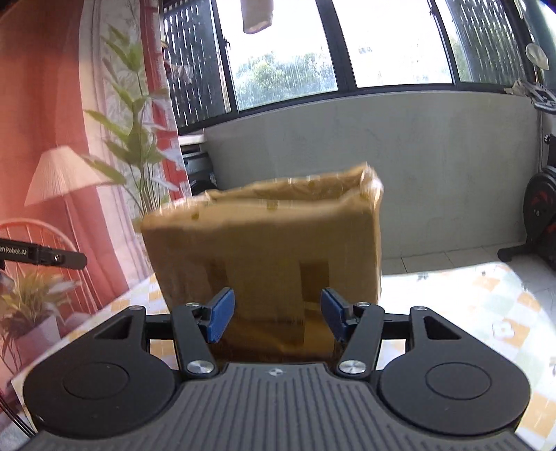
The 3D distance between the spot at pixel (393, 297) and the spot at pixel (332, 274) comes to 24.9 centimeters.
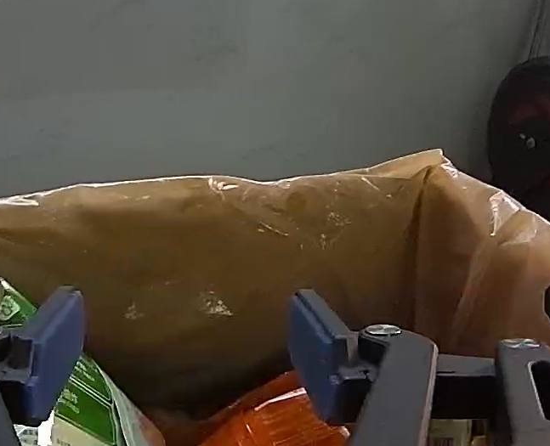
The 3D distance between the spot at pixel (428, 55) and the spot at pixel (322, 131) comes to 37.6 centimeters.
